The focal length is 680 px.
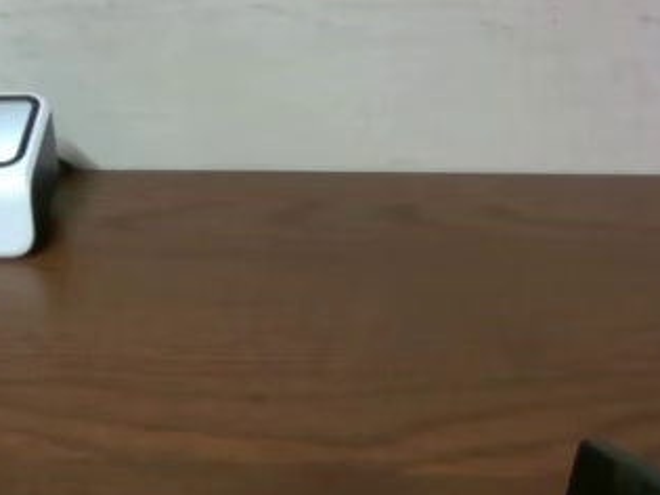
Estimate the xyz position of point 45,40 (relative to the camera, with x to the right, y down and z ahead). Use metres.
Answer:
(-0.232, -0.169, 0.526)

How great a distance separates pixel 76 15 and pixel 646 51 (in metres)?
0.45

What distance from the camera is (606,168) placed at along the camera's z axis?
64.0cm

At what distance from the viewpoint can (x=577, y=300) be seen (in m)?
0.47

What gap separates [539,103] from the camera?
604 millimetres

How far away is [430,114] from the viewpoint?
597mm

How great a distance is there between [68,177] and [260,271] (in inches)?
9.33

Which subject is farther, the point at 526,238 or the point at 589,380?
the point at 526,238

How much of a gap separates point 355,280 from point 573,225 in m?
0.20

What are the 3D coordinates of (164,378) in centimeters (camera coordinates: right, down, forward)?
(-9.2, 7.3, 36.6)

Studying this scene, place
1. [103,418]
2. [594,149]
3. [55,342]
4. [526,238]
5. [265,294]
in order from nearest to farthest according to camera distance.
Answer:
1. [103,418]
2. [55,342]
3. [265,294]
4. [526,238]
5. [594,149]

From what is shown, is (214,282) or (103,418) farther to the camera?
(214,282)

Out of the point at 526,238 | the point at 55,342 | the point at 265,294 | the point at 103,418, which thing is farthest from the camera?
the point at 526,238

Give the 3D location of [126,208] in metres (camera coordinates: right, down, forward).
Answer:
(-0.169, -0.032, 0.547)

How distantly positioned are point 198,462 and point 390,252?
242 mm

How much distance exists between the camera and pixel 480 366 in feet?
1.32

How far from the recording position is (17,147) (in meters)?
0.45

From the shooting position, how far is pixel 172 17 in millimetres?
532

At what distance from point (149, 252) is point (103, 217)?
72 millimetres

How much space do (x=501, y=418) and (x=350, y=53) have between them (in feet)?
1.06

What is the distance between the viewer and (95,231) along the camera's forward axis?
507mm

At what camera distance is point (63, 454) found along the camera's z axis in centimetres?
31.1

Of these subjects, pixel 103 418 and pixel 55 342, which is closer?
pixel 103 418
